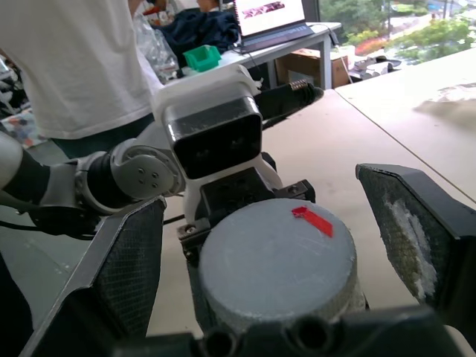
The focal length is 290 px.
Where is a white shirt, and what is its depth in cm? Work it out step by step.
Pixel: (75, 52)
Edge pixels: (24, 77), (134, 33)
Apparent size = sqrt((134 - 24)**2 + (77 - 33)**2) = 118 px
Actual size ~ 32.7 cm
Distance from the camera = focal length * actual size / apparent size = 290 * 32.7 / 118 = 80.4 cm
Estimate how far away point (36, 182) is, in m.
0.249
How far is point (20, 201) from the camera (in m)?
0.241
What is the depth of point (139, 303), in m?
0.074
